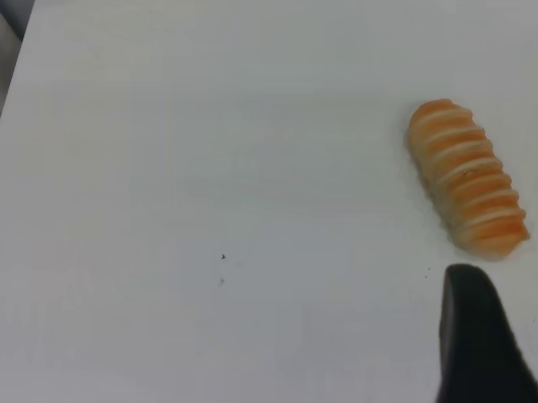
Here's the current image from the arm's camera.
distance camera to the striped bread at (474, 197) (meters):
0.495
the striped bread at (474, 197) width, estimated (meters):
0.062
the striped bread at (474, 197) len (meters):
0.145
